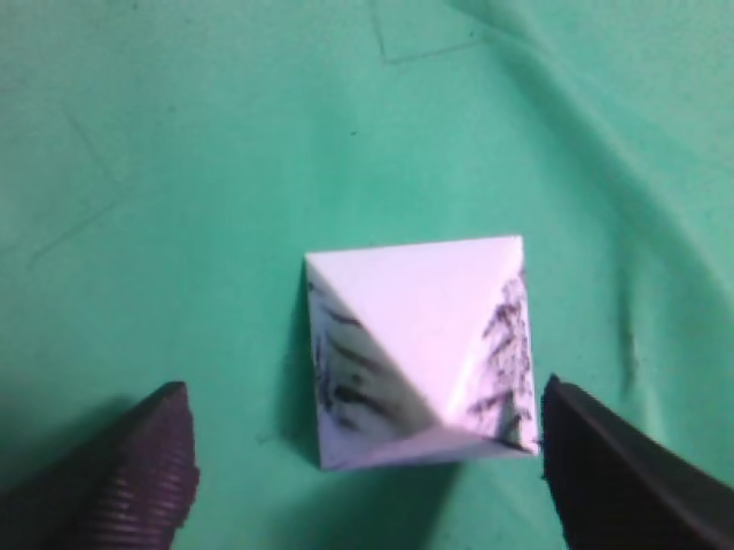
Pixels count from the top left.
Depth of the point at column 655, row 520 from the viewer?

Approximately 72 mm

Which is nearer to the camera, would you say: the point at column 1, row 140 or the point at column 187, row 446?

The point at column 187, row 446

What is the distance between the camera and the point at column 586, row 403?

Approximately 103 mm

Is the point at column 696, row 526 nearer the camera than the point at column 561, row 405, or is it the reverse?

The point at column 696, row 526

